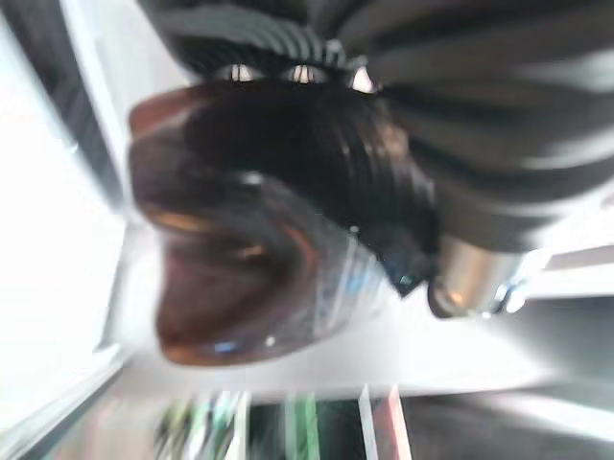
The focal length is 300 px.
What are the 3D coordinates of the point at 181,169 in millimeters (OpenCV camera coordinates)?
(-39, -23, 88)

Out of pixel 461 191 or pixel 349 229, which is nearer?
pixel 461 191

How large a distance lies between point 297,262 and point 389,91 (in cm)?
5.4

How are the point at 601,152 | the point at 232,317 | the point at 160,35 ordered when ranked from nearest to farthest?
the point at 601,152
the point at 160,35
the point at 232,317

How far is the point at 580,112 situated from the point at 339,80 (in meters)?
0.061

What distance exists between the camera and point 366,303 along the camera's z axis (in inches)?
3.84

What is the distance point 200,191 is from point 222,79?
3.3 cm

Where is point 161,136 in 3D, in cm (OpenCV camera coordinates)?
(-4.5, -3.2, 8.8)

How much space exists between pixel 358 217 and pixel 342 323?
3.8 centimetres

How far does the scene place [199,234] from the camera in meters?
0.089

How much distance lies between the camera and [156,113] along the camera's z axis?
0.089m

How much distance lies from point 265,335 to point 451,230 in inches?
2.47

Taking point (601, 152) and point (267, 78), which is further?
point (267, 78)

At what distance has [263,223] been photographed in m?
0.090

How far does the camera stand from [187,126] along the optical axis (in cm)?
8.7

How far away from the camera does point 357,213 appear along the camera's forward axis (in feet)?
0.275

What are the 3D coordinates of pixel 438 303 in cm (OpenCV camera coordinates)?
(3.8, 1.7, 9.2)

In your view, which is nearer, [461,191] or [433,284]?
[461,191]

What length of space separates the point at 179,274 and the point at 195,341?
0.022m

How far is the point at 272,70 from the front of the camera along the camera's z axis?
0.083 meters

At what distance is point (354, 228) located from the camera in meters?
0.085

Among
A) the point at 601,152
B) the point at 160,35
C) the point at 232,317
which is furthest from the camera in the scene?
the point at 232,317

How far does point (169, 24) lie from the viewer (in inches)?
2.59
